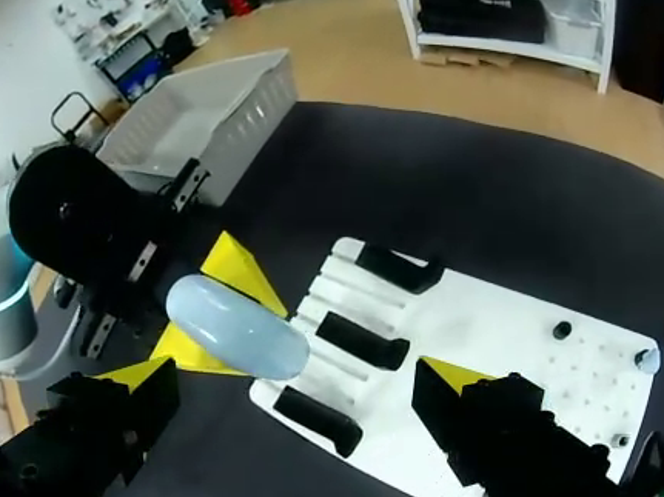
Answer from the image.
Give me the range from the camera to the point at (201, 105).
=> 53.5 cm
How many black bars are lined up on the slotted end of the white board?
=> There are three black bars on that end of the board.
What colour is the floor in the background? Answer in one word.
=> Tan
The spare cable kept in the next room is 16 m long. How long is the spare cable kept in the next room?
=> 16 m
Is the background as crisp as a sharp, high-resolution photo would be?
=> No, the background looks soft and a little blurry.
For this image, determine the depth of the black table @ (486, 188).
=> 27.0 cm
